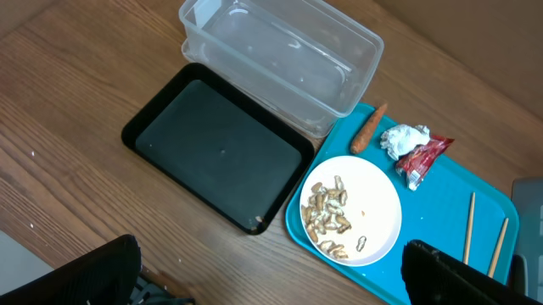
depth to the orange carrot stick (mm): 508
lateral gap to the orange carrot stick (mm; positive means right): 167
